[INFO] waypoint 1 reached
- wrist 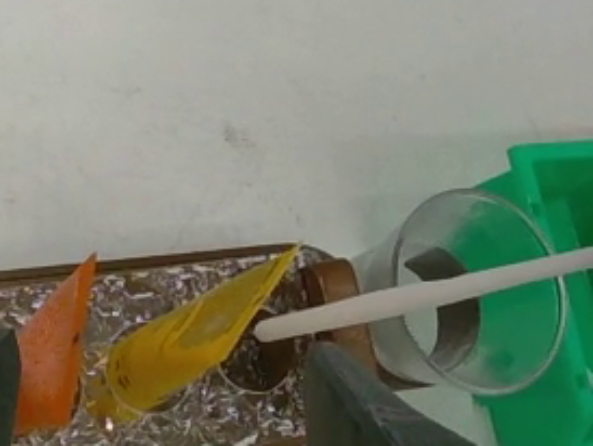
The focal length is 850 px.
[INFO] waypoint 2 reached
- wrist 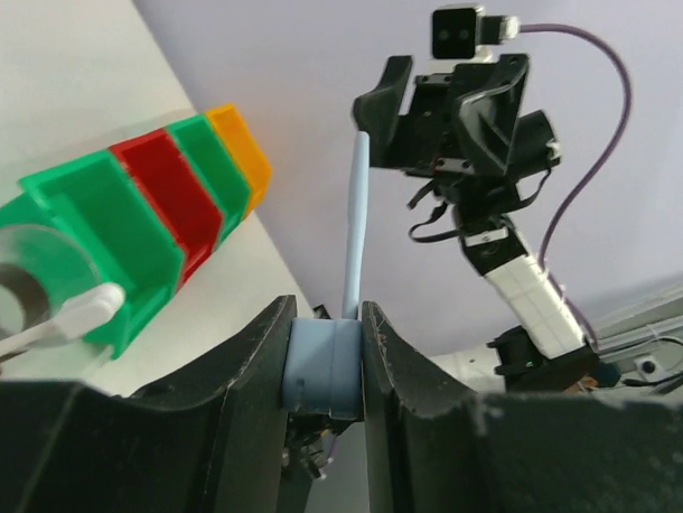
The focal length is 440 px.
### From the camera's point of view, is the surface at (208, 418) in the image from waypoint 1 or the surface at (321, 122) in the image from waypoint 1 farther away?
the surface at (321, 122) in the image from waypoint 1

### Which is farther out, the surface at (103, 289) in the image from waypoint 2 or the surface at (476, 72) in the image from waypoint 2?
the surface at (476, 72) in the image from waypoint 2

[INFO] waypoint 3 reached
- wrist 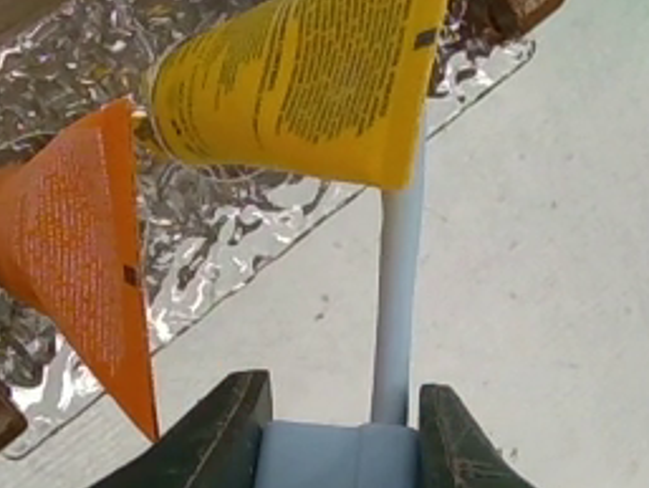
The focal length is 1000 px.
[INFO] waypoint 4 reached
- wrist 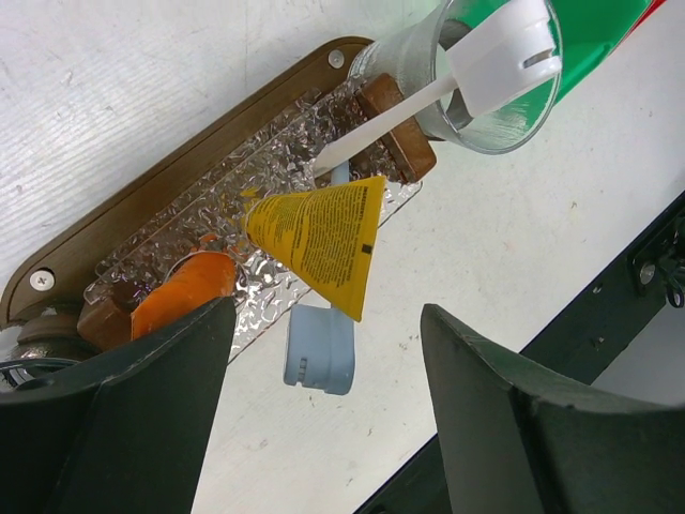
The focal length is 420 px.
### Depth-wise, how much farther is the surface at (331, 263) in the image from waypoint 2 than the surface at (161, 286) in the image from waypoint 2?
about 41.9 centimetres

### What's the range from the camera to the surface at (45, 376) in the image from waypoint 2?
about 39.1 centimetres

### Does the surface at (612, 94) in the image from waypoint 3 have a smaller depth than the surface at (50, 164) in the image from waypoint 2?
yes

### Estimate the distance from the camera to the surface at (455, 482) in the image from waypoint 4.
about 10.4 centimetres

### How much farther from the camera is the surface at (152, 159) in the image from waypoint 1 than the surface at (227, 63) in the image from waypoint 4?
17.3 centimetres

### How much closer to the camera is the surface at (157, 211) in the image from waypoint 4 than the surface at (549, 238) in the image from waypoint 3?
14.5 centimetres

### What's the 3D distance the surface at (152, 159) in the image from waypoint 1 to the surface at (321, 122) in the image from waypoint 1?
about 10.9 centimetres

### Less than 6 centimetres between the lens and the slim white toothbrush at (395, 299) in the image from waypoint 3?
no

